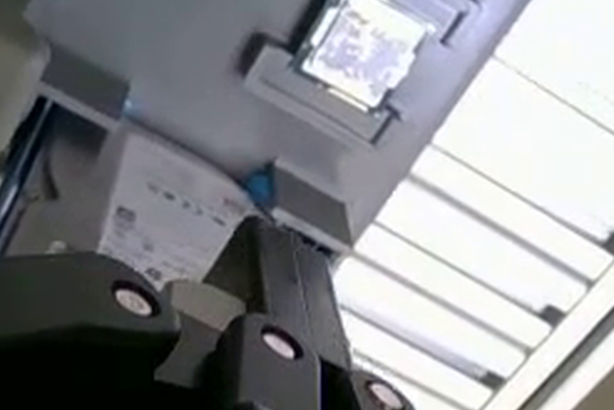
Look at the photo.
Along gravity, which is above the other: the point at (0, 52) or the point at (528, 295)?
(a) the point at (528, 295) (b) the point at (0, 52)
b
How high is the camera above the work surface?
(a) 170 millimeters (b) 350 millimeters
b
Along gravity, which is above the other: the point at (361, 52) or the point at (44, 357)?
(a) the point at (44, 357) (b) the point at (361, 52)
a
